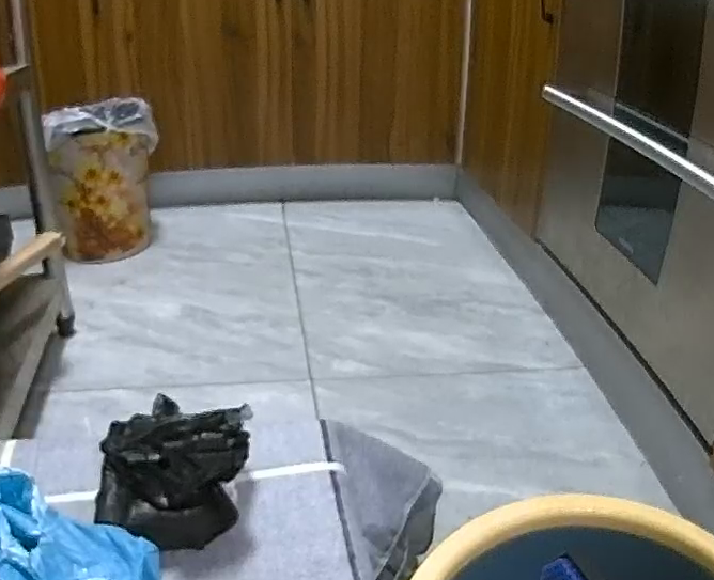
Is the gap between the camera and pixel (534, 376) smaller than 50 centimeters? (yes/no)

No.

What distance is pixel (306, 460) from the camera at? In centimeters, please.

46.7 centimeters.

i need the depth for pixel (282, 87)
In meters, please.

1.476 meters.

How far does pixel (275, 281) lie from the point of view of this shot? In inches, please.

48.9 inches.

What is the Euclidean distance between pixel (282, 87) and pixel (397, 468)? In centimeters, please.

113.3 centimeters.

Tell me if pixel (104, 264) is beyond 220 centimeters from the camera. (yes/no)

No.

